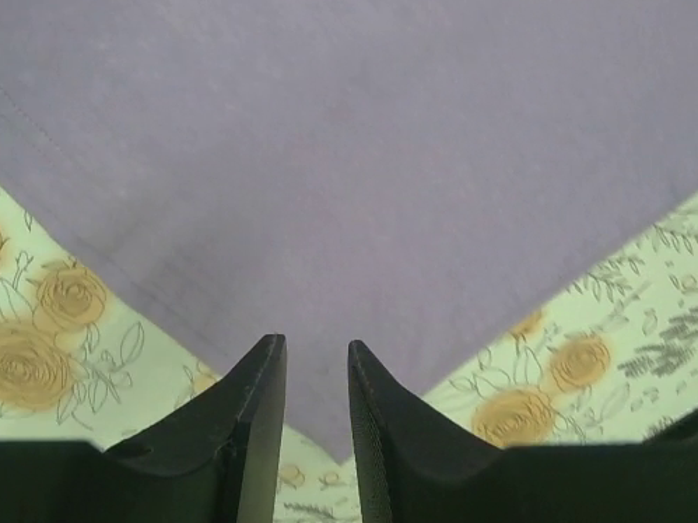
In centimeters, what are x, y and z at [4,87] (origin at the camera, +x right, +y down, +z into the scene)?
(-12.0, -6.1, 18.5)

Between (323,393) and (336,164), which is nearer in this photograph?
(336,164)

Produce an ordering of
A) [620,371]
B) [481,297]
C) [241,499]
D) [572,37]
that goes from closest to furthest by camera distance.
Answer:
[241,499] < [572,37] < [481,297] < [620,371]

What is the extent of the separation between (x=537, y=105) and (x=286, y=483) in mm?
198

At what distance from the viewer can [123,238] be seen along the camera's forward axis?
0.682ft

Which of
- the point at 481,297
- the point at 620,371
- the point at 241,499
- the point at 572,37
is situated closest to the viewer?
the point at 241,499

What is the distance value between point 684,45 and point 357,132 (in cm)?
12.3

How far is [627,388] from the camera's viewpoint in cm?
25.8

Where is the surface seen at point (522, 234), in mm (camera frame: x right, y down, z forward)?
(70, -11, 226)

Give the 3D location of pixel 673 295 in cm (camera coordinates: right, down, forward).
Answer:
(14.0, 1.5, 24.4)

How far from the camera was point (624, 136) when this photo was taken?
0.710 ft

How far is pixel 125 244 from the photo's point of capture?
209 millimetres

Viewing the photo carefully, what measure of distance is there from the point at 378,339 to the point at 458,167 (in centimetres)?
7.8

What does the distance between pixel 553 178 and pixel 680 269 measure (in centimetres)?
7.4

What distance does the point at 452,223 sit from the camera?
0.724 ft

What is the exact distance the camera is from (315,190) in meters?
0.210

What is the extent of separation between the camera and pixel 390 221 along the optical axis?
21.8 cm

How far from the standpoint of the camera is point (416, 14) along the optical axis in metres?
0.193

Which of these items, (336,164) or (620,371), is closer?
(336,164)

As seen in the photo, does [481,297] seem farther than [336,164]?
Yes

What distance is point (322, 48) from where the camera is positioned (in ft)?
0.634
